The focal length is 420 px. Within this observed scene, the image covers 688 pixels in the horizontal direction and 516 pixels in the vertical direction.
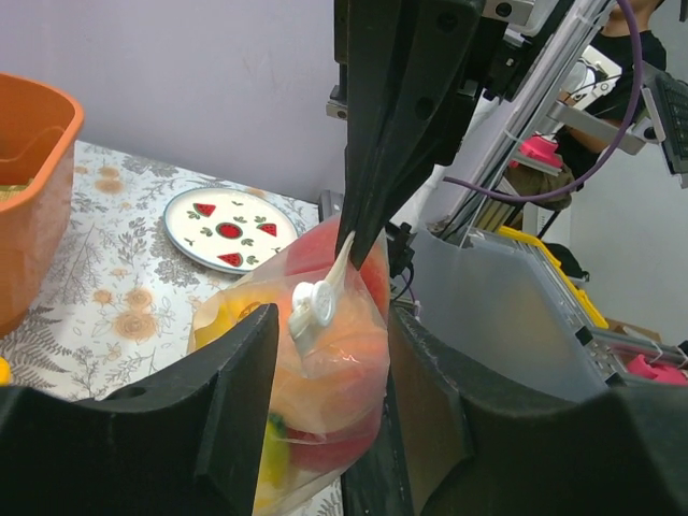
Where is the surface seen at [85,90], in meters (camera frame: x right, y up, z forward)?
(-0.424, 0.290, 0.706)

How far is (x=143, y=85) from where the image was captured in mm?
708

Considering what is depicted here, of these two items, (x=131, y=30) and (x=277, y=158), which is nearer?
(x=131, y=30)

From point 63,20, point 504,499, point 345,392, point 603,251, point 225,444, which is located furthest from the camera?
point 603,251

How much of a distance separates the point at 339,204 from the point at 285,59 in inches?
11.03

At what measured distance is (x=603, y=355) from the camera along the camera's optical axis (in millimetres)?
766

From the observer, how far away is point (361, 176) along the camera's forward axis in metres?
0.192

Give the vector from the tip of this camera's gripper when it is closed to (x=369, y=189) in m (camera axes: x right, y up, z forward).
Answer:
(0.017, 0.051, 0.044)

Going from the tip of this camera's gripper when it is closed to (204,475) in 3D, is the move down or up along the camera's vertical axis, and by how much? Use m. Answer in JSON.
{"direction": "down", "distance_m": 0.018}

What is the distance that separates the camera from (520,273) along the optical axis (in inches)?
35.84

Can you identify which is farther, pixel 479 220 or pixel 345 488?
pixel 479 220

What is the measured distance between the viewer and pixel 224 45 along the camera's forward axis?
0.680 meters

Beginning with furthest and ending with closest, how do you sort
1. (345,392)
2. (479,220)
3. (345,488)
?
(479,220), (345,488), (345,392)

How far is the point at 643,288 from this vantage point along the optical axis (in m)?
2.257

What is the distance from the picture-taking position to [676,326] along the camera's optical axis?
6.779 feet

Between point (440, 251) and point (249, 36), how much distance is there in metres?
0.524

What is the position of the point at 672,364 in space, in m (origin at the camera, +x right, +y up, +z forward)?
(0.658, -0.201, 0.813)

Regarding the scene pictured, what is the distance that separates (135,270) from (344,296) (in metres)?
0.443

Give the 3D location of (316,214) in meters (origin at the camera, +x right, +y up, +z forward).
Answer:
(-0.036, 0.089, 0.795)

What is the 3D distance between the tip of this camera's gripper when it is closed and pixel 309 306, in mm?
16

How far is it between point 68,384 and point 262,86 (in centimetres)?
54.7

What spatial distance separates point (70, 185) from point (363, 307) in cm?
45.1

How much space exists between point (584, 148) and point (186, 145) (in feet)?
4.864

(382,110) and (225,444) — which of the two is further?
(382,110)

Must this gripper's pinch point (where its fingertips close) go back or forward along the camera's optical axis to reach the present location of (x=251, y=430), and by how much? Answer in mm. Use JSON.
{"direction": "back", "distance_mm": 42}

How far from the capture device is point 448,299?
2.416 ft

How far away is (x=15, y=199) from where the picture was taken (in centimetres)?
32.2
